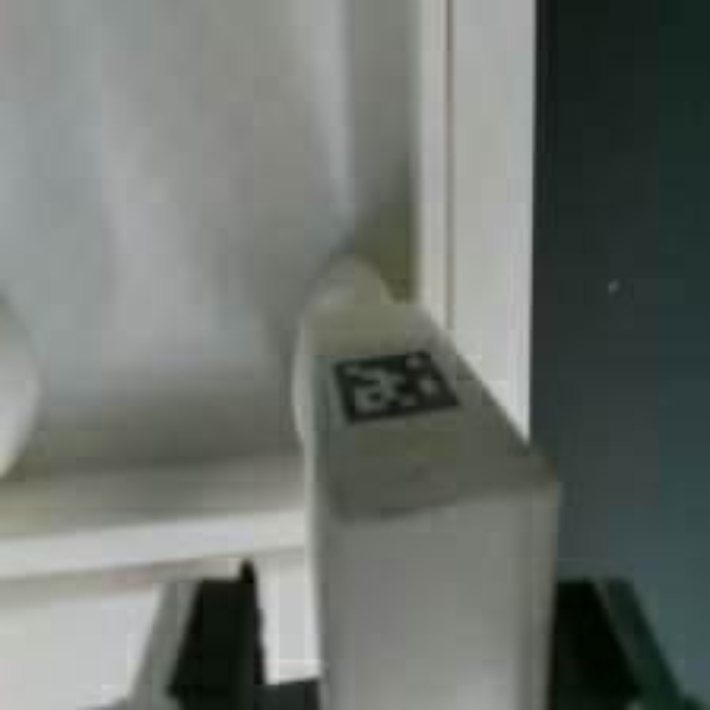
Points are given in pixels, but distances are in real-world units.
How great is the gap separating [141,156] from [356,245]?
0.066 m

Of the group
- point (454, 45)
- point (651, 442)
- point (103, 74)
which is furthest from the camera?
point (651, 442)

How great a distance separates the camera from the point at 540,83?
154mm

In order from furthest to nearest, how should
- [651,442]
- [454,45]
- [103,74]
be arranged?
1. [651,442]
2. [103,74]
3. [454,45]

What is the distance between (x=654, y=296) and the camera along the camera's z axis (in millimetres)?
165

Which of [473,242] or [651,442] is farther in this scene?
[651,442]

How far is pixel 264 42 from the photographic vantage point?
14.7 cm

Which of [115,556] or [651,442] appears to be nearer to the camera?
[115,556]

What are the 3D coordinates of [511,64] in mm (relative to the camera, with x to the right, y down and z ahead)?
(38, -40, 126)

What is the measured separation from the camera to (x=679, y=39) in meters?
0.154

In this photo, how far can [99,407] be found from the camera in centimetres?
16.0

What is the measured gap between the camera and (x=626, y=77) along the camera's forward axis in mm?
155

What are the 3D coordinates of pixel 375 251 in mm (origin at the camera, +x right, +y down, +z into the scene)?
(5, -17, 158)

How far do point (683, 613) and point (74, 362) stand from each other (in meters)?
0.216

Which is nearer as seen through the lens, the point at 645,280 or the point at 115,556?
the point at 115,556

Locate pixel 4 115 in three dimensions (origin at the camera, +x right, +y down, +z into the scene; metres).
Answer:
(-0.104, -0.039, 0.147)

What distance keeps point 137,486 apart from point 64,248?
0.152 feet

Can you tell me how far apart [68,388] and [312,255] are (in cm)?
8.1

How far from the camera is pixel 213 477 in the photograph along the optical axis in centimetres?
15.7

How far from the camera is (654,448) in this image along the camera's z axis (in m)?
0.173

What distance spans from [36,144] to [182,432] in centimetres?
6.4

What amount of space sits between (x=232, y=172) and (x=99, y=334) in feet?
0.168

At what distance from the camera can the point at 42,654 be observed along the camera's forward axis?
0.145 m
